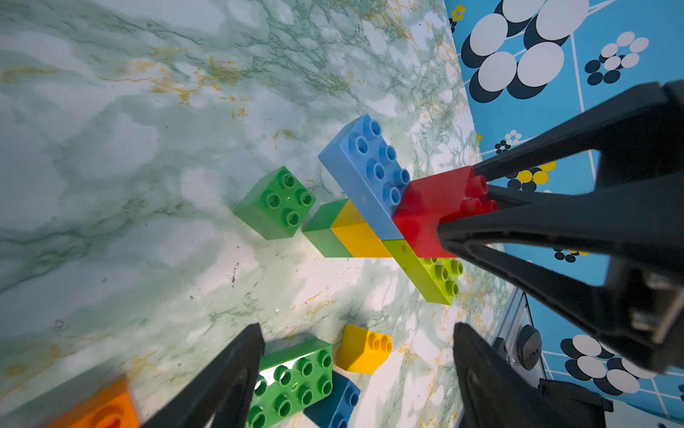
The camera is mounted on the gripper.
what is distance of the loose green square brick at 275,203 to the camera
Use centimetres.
about 14.7 cm
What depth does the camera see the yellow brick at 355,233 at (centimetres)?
about 16.0 cm
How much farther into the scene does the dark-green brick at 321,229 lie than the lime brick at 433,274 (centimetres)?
about 3.1 cm
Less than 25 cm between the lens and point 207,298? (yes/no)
yes
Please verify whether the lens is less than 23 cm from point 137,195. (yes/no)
yes
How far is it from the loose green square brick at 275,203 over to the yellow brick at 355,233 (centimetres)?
about 5.4 cm
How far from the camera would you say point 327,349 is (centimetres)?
about 17.9 cm
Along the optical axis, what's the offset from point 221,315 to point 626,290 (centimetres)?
about -7.6 cm
